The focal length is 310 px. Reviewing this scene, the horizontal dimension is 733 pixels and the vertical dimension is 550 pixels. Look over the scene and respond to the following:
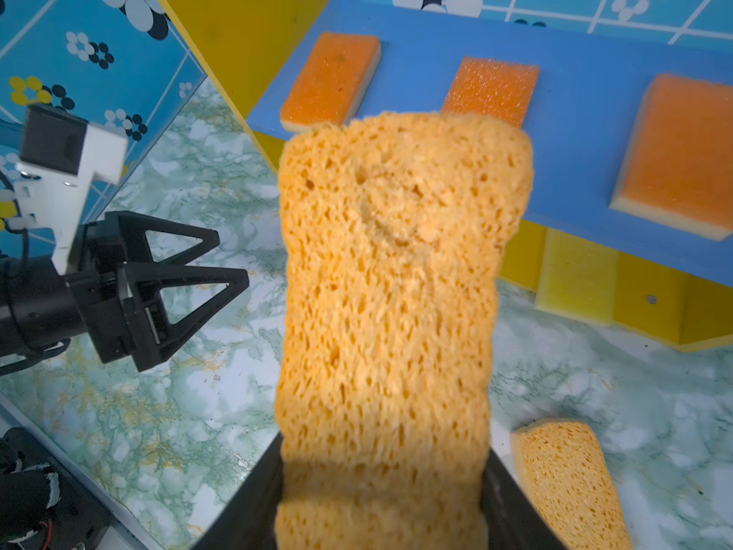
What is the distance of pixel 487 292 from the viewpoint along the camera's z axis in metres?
0.073

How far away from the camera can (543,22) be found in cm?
43.5

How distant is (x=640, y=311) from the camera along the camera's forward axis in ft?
1.096

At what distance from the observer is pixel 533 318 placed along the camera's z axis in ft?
1.171

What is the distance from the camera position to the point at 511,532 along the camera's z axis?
5.6cm

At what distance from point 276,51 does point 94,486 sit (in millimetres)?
517

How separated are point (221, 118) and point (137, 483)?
1.709 ft

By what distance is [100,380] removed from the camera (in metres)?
0.405

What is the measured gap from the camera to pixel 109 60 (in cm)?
51.1

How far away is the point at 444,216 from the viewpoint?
7.0 centimetres

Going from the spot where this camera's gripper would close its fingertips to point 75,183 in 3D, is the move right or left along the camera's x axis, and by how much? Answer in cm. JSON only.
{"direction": "left", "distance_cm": 17.4}

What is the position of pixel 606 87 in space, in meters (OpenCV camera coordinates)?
(0.218, -0.159, 0.279)

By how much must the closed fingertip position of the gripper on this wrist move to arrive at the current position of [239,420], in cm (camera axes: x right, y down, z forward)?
(-14.9, 11.1, 26.6)

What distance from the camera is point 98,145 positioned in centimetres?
18.1

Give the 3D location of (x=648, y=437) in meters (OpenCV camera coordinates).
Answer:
(0.274, 0.148, 0.306)

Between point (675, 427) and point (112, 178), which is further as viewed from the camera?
point (675, 427)

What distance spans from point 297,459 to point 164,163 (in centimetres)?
60.3

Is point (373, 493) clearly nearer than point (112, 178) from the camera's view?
Yes

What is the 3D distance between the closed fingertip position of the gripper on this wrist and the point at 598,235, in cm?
24.0

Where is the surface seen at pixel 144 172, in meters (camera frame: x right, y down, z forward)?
(-0.385, -0.167, 0.524)

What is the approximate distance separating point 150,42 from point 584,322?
808mm

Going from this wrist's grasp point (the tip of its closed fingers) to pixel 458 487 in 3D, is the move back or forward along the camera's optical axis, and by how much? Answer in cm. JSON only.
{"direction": "back", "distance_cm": 2.8}

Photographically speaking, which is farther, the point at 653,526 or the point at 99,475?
the point at 99,475

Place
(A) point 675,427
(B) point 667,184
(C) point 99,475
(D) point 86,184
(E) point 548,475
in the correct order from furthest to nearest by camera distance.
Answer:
(C) point 99,475, (A) point 675,427, (E) point 548,475, (B) point 667,184, (D) point 86,184

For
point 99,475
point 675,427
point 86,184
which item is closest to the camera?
point 86,184

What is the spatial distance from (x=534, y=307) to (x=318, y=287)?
0.355 meters
